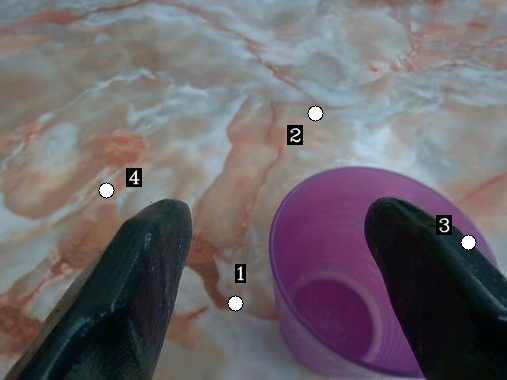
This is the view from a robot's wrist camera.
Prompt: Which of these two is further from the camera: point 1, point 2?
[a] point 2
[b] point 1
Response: [a] point 2

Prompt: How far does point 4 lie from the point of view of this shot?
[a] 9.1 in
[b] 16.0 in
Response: [a] 9.1 in

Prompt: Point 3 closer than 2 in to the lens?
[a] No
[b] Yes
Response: [a] No

